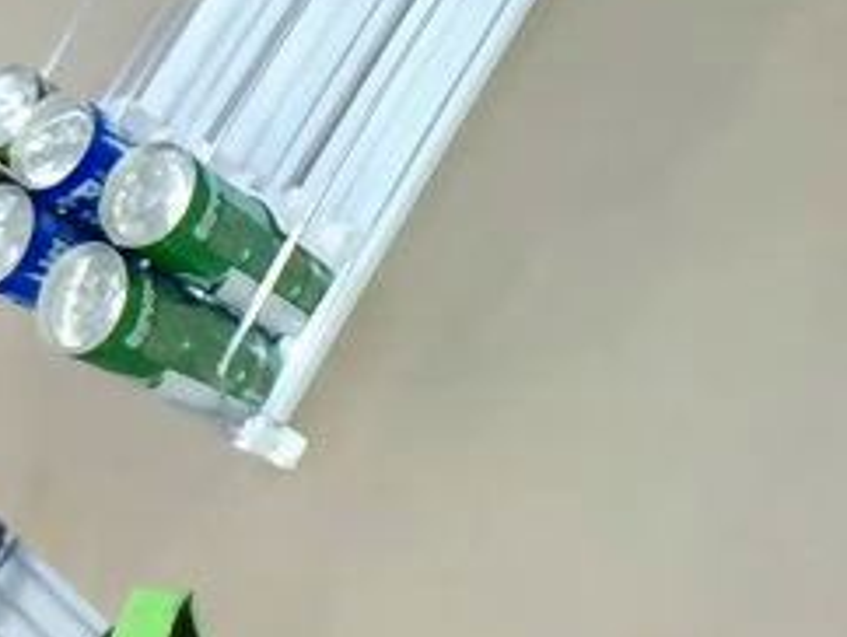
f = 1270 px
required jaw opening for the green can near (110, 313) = 4.7 centimetres
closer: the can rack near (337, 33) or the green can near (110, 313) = the green can
